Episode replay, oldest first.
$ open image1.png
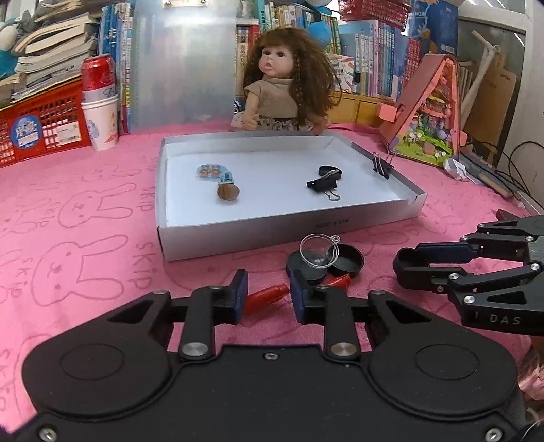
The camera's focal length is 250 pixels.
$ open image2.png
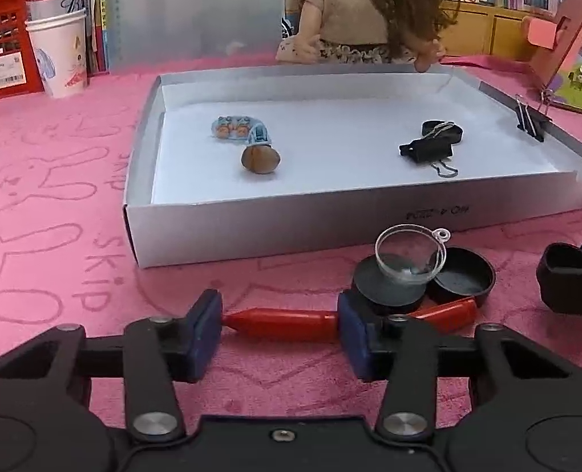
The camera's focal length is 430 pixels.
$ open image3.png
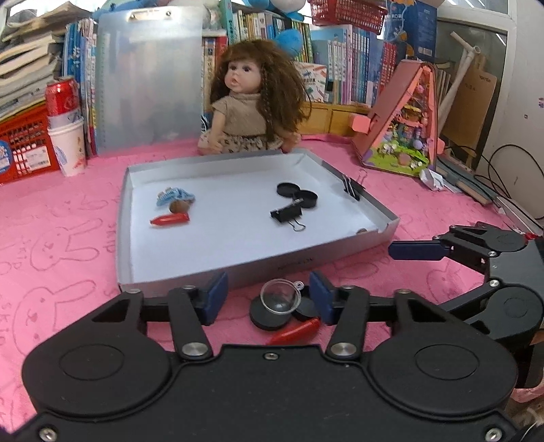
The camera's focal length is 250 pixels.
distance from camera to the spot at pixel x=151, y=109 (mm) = 442
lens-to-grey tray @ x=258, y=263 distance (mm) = 204
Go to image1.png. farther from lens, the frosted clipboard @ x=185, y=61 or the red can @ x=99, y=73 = frosted clipboard
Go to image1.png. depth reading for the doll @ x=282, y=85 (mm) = 435
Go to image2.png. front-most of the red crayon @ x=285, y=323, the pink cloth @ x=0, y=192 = red crayon
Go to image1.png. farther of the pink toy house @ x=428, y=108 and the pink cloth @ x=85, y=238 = pink toy house
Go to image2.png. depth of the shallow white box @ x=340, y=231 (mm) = 204
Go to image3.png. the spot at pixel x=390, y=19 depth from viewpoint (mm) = 567
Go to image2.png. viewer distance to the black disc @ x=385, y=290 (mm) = 178
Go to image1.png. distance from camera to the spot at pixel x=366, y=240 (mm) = 243
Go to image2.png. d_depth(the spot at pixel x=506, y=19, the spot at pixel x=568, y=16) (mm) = 130
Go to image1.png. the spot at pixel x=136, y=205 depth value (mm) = 258
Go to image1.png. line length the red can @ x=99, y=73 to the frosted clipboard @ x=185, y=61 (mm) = 189
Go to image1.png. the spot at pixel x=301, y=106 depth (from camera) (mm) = 458
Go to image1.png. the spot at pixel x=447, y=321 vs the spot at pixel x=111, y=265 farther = spot at pixel x=111, y=265
